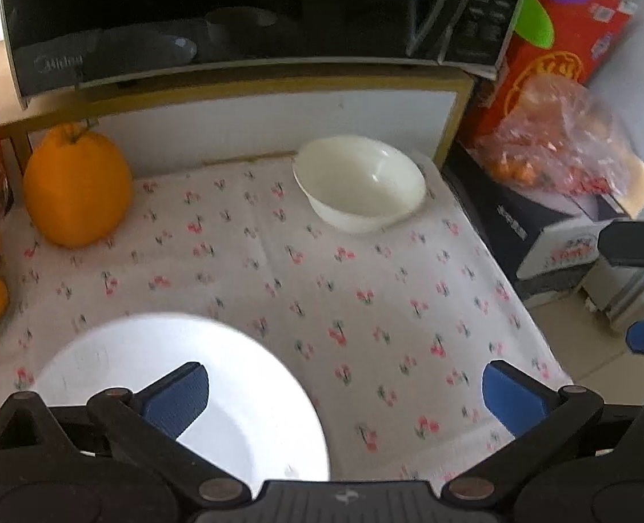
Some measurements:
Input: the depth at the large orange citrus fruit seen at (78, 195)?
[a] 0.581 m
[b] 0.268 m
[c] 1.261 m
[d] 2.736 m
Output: [b]
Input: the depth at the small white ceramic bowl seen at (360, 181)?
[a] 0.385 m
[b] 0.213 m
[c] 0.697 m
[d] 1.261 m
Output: [a]
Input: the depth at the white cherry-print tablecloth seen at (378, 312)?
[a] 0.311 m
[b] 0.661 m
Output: [a]
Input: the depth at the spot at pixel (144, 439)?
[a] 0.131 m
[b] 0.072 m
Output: [b]
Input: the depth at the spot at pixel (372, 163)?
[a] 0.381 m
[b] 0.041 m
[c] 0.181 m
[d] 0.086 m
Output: [a]
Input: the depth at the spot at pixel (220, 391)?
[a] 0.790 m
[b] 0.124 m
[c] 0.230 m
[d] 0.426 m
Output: [c]
